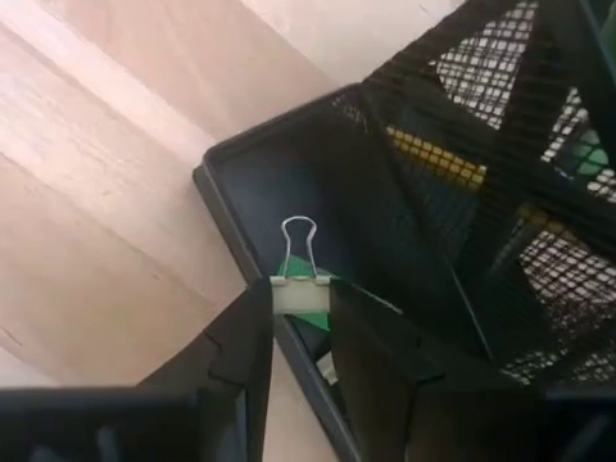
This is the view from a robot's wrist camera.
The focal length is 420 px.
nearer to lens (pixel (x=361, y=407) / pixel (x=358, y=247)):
Pixel (x=361, y=407).
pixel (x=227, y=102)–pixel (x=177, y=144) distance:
1 inch.
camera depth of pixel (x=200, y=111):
6 inches.
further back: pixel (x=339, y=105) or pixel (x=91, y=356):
Pixel (x=339, y=105).
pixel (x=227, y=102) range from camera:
6 inches.
